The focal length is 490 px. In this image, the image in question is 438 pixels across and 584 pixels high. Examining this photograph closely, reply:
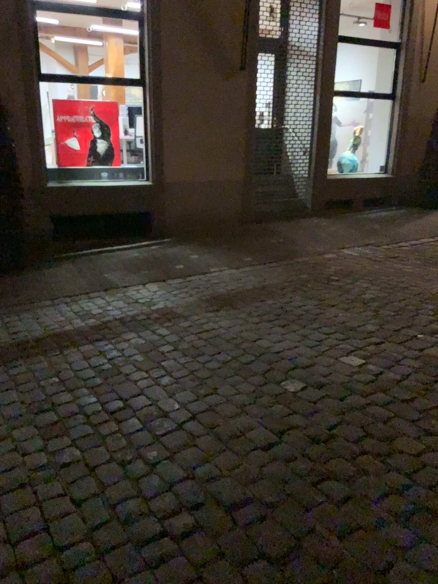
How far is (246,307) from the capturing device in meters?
4.41

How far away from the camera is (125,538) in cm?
182

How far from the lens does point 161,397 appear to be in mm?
2879

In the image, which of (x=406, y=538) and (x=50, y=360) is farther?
(x=50, y=360)

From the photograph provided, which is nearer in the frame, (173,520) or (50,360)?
(173,520)

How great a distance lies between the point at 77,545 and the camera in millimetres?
1806

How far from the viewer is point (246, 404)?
8.99 feet

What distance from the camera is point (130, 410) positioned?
9.00 ft

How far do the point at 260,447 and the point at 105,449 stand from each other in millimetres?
761

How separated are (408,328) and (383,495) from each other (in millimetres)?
1986

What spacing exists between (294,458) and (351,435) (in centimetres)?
34

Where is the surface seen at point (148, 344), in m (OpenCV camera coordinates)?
(-0.53, 0.45, 3.71)

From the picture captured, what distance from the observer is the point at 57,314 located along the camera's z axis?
4.59m

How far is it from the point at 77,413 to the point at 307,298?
2.52 meters

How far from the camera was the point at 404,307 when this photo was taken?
13.6ft

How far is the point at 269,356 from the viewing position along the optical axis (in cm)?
338

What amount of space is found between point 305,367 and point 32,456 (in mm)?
1706

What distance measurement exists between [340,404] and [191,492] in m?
1.03

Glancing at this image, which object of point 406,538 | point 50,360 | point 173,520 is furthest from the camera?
point 50,360

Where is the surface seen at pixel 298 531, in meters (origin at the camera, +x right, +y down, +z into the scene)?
(0.30, 0.90, 1.78)

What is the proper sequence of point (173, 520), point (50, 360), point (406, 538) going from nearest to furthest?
point (406, 538) → point (173, 520) → point (50, 360)

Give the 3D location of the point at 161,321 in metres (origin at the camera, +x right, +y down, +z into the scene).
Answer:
(-0.48, 0.31, 4.19)
